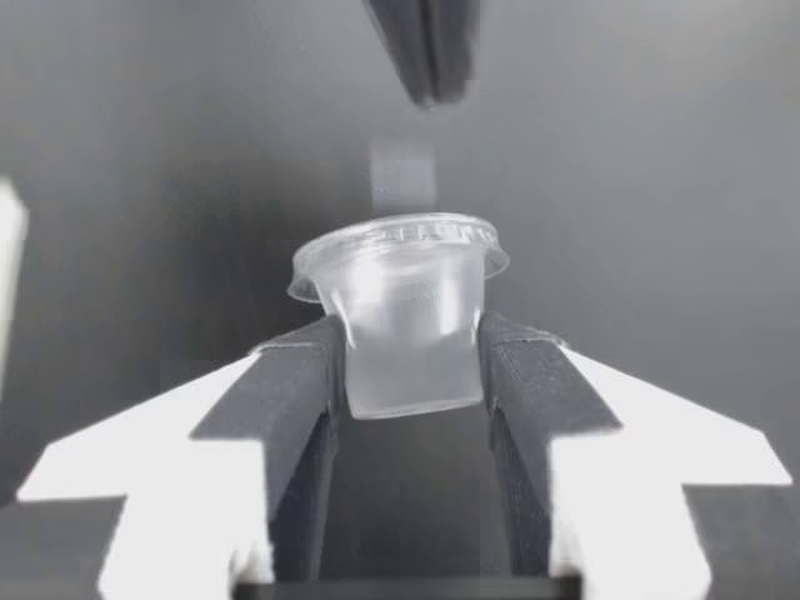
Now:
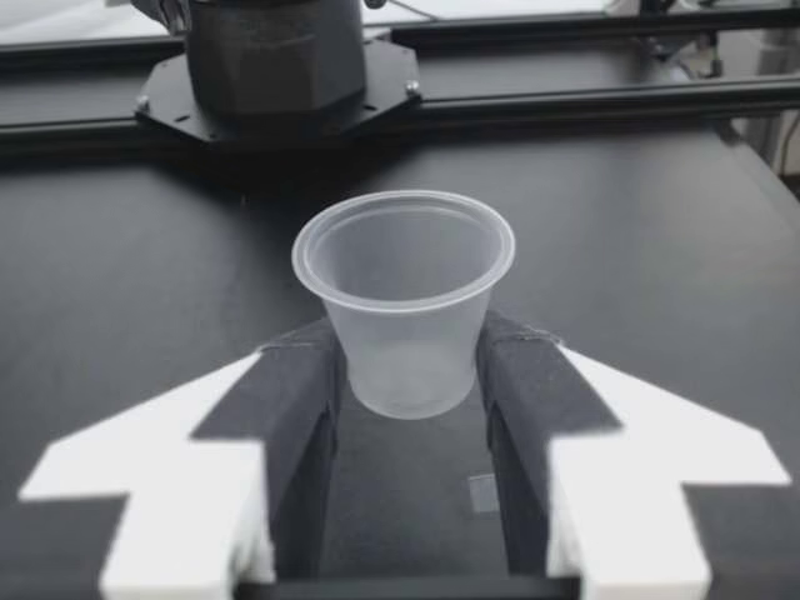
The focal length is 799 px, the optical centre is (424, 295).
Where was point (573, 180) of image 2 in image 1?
out of view
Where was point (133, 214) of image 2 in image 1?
out of view
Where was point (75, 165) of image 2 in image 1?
out of view
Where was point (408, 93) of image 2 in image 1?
out of view
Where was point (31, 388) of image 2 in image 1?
out of view
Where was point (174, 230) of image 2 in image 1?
out of view
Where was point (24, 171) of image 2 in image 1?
out of view
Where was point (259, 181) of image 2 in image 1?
out of view
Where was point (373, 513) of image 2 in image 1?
[233, 205]
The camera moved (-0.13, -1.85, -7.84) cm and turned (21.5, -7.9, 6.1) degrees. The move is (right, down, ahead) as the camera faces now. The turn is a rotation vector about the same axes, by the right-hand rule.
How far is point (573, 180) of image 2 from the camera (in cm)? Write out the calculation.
Match in image 1: out of view, so can't triangulate
Depth by eye: about 49.6 cm
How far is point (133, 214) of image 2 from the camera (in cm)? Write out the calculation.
Match in image 1: out of view, so can't triangulate
Depth by eye: about 48.3 cm
